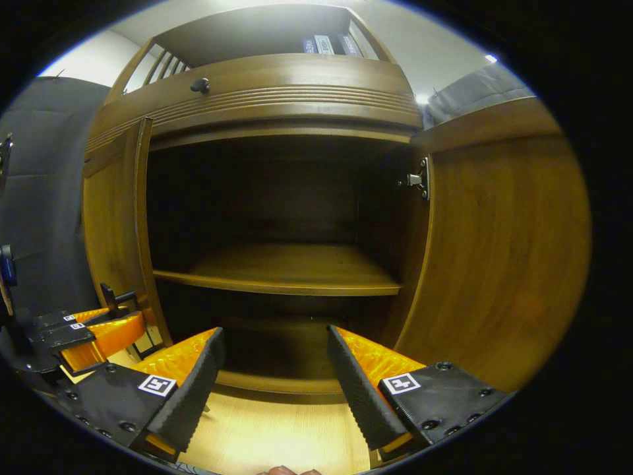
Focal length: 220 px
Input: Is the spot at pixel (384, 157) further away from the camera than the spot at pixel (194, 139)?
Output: yep
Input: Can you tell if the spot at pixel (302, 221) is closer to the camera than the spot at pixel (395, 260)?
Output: nope
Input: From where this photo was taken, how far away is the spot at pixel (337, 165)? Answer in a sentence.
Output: I'd estimate 55.1 cm.
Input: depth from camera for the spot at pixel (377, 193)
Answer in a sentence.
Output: The depth is 41.0 cm.
